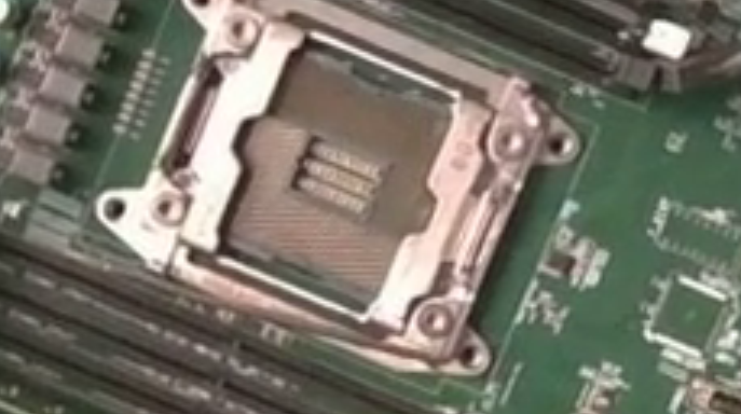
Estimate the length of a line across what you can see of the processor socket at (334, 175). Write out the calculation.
Actual size ≈ 8.5 cm
Endpoints: (176, 112), (500, 242)
Size in pixels = √((500 − 176)² + (242 − 112)²) = 349 px
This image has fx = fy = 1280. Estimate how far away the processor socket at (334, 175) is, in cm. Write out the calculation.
Depth = focal length × actual size / size in pixels = 1280 × 8.5 / 349 = 31.2 cm
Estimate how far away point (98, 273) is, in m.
0.312
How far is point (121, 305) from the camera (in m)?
0.316
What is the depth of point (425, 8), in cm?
30.7
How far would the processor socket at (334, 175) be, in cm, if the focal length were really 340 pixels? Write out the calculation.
Depth = focal length × actual size / size in pixels = 340 × 8.5 / 349 = 8.3 cm
